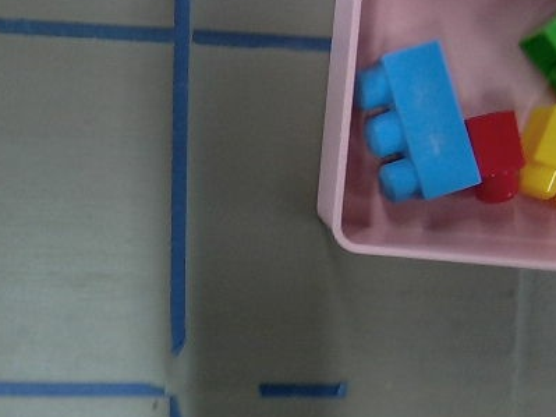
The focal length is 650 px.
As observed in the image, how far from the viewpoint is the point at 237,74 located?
0.428 m

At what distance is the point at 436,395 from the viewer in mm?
454

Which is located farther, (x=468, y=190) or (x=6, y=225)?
(x=468, y=190)

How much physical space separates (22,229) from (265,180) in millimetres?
162

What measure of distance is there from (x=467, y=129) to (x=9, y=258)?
30.7 centimetres

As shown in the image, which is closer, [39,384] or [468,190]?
[39,384]

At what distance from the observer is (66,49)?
414 millimetres

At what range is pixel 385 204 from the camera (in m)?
0.442

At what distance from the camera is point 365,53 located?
434 mm

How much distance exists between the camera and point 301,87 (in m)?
0.434

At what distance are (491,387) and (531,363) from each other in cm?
3.3

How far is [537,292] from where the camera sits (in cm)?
45.9

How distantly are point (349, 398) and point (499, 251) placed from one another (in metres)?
0.148

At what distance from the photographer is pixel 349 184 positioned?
43.8 centimetres

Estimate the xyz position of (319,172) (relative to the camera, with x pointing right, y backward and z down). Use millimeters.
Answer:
(28, -438, -24)

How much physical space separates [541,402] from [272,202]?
9.47 inches

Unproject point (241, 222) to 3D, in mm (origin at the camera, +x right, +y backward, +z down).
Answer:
(-24, -433, 9)

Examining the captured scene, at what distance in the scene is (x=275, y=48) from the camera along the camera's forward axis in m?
0.430

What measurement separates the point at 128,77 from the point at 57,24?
5.5 centimetres

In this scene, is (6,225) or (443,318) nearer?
(6,225)

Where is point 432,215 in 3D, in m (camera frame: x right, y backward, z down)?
(0.106, -0.446, 0.005)
